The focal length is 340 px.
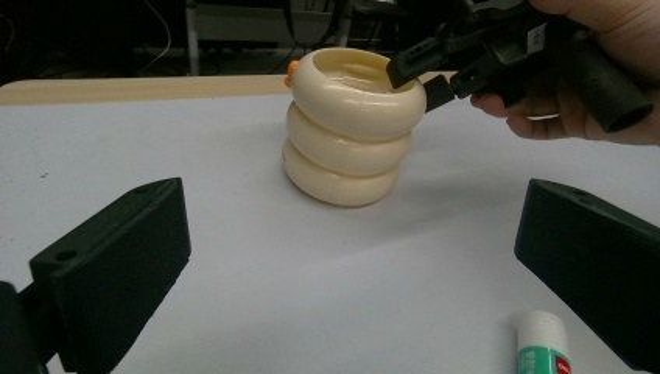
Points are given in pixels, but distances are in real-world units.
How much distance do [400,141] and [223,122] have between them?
0.185 meters

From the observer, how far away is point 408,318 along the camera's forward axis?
21.4 cm

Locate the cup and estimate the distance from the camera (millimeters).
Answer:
(351,123), 226 millimeters

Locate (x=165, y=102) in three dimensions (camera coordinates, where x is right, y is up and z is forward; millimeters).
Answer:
(-171, 89, 350)

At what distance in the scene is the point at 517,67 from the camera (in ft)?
0.795

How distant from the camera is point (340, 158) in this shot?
9.63 inches

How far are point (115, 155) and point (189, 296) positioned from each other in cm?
15.2

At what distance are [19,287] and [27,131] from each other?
162 mm

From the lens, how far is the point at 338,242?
251 mm

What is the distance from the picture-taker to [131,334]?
0.066m

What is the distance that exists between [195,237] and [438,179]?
0.228m

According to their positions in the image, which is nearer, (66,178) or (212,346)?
(212,346)

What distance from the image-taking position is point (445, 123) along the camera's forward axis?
16.84 inches

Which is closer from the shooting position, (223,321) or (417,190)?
(223,321)

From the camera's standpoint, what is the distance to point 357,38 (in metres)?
2.270

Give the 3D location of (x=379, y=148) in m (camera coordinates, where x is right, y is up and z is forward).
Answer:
(0.035, 0.028, 0.245)

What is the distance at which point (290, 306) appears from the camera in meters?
0.206

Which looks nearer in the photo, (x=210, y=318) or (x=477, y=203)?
(x=210, y=318)
